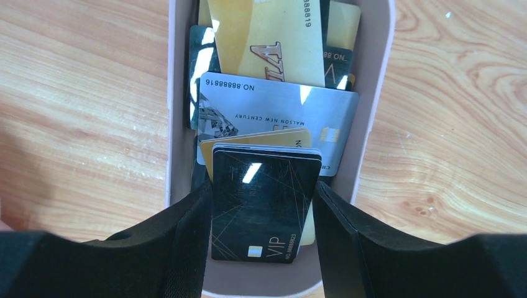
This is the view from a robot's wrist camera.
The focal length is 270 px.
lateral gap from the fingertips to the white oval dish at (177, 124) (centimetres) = left 4.6
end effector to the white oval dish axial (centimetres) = 1.6
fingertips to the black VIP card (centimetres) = 0.8
